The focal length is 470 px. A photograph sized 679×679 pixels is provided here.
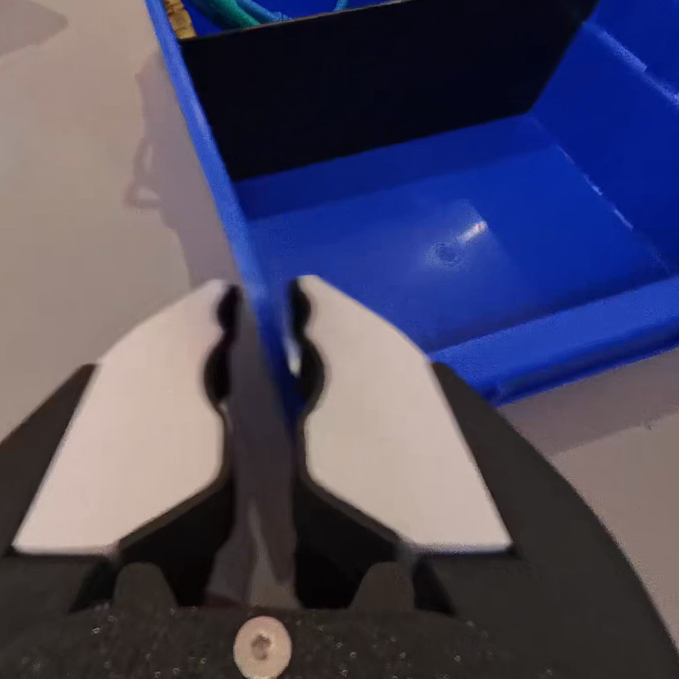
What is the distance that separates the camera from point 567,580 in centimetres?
6.5

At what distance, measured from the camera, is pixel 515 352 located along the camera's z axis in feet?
0.476

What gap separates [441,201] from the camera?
0.240 m

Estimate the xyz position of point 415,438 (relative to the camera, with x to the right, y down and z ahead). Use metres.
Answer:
(0.011, 0.016, 0.081)

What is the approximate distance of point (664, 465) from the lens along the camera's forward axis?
0.196m

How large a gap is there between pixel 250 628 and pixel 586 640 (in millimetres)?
38

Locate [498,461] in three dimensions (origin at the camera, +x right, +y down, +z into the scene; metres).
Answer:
(0.024, 0.019, 0.079)

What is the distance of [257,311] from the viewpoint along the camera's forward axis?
0.110 m

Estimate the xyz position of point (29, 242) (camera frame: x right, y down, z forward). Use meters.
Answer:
(-0.150, -0.047, 0.205)

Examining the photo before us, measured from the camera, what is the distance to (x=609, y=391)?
0.208 meters

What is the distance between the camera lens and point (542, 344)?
14.7cm

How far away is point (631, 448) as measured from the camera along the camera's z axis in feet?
0.649

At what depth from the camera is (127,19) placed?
0.963 ft
